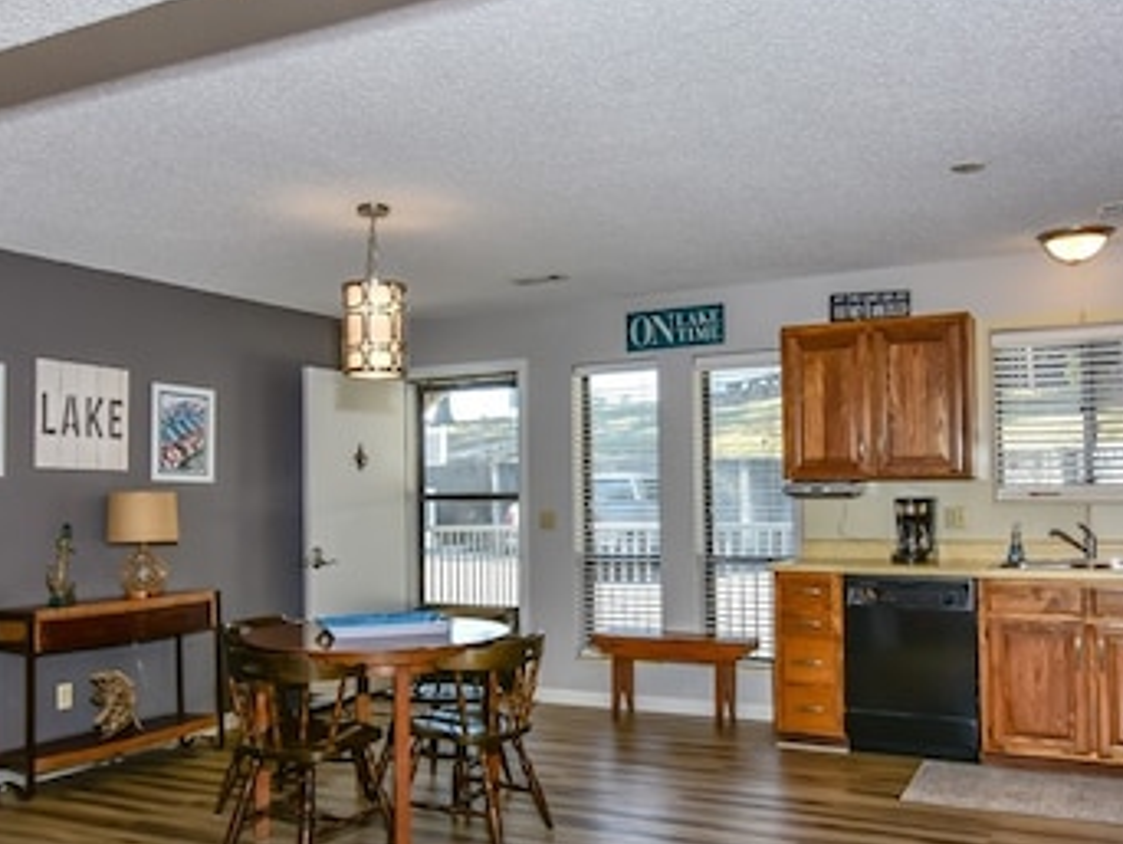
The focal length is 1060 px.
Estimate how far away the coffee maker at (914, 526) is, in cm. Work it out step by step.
Edges: (915, 496), (914, 564)
True size ≈ 35.5 cm
Size in the image = √((915 − 914)² + (564 − 496)²) = 68 px
Depth = focal length × true size ÷ size in the image = 1060 × 35.5 ÷ 68 = 553.4 cm
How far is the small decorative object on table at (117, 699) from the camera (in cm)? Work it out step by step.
Edges: (114, 668), (114, 738)
True size ≈ 33.1 cm
Size in the image = 738 − 668 = 70 px
Depth = focal length × true size ÷ size in the image = 1060 × 33.1 ÷ 70 = 501.2 cm
